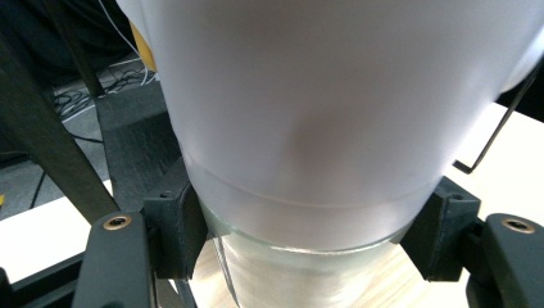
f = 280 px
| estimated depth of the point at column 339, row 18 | 0.034 metres. |
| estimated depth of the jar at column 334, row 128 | 0.044 metres. |
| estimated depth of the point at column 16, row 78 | 0.077 metres. |
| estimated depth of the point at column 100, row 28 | 1.751 metres. |
